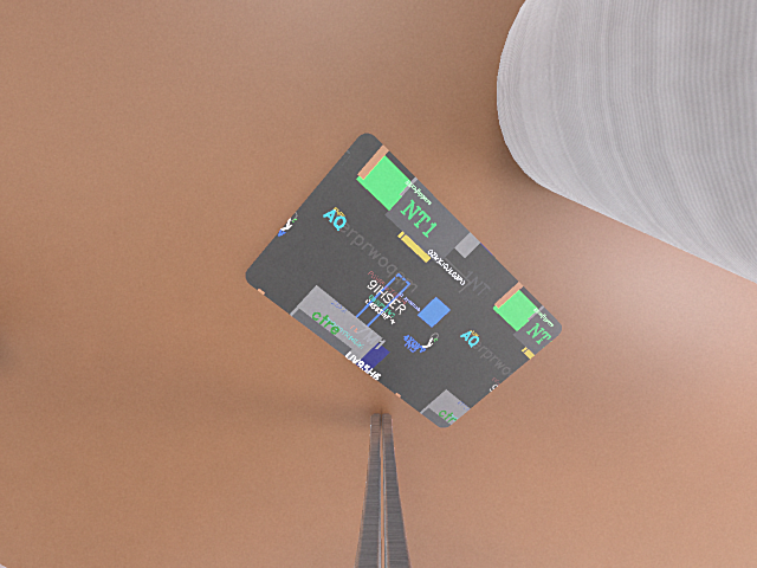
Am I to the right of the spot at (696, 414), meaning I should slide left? No.
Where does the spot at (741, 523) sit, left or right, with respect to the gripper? Right.
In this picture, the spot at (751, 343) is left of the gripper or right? Right.
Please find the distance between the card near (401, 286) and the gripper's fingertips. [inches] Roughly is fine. 2 in.
